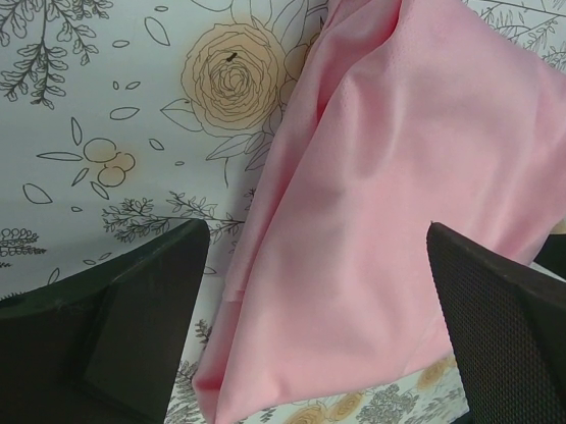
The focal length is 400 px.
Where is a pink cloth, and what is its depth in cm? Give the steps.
Location: (420, 120)
Edges: (196, 373), (504, 40)
Size in the image = √((504 - 196)² + (373 - 40)²) = 454 px
Real size ≈ 20.9 cm
Depth = focal length · real size / size in the image = 400 · 20.9 / 454 = 18.4 cm
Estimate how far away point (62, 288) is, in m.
0.082
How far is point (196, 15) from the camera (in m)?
0.128
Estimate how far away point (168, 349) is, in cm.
11.4
